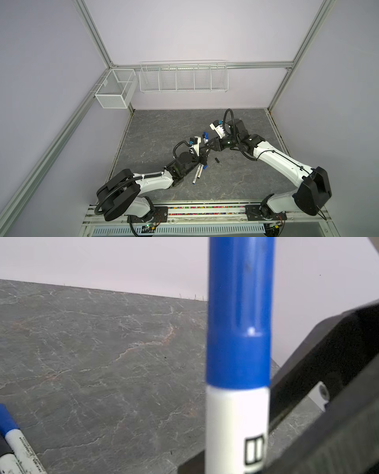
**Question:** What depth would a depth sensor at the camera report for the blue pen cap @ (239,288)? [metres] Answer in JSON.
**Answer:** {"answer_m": 0.053}

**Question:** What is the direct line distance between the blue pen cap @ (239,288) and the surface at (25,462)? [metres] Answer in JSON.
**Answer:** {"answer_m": 0.286}

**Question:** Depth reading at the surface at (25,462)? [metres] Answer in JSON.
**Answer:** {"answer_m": 0.276}

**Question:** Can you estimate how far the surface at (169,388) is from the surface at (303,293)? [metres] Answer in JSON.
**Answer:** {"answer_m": 0.419}

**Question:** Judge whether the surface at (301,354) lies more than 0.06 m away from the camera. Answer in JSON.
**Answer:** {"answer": true}

